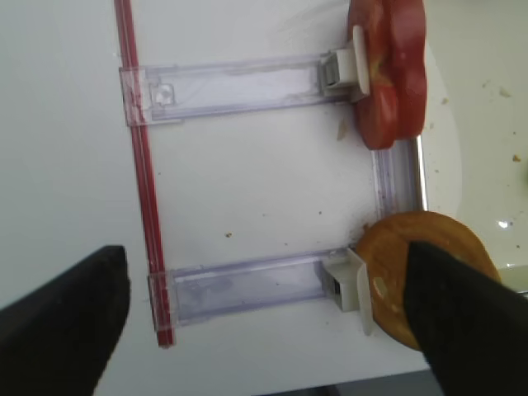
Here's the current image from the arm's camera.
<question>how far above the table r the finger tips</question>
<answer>I'd estimate 16.4cm.</answer>
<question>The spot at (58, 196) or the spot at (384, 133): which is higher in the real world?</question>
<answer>The spot at (384, 133) is higher.</answer>
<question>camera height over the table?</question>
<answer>The camera is at 28.2cm.</answer>
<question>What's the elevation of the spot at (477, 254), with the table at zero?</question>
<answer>Its height is 6.4cm.</answer>
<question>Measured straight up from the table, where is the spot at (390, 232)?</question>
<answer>Its height is 3.4cm.</answer>
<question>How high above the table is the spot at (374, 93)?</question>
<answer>It's 5.5cm up.</answer>
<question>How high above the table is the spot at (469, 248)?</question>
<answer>It's 6.2cm up.</answer>
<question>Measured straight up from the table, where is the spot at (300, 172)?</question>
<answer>It's 0.0cm up.</answer>
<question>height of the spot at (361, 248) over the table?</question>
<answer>It's 2.0cm up.</answer>
